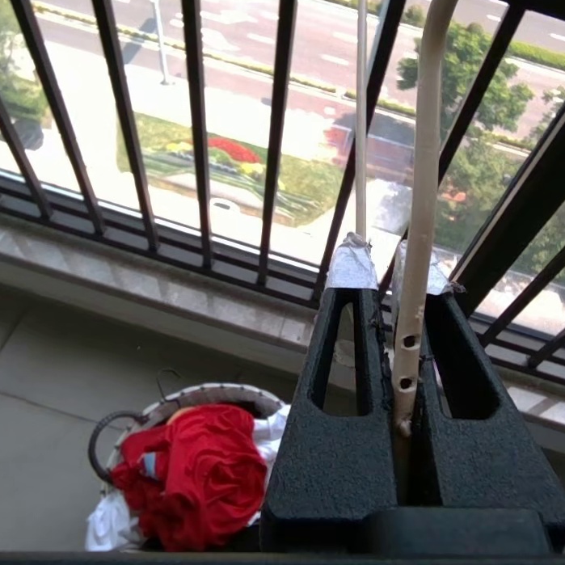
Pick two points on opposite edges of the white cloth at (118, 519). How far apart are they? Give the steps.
Real size ~ 8.1 cm
Edges: (88, 522), (135, 518)
Size in pixels = sqrt((135 - 88)**2 + (522 - 518)**2) = 47 px
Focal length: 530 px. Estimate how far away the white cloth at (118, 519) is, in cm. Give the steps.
Distance from the camera = focal length * real size / size in pixels = 530 * 8.1 / 47 = 91.3 cm
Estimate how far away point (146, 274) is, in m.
1.176
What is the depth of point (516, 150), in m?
0.753
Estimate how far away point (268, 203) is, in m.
0.931
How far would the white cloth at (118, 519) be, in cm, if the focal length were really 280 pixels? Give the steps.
Distance from the camera = focal length * real size / size in pixels = 280 * 8.1 / 47 = 48.3 cm
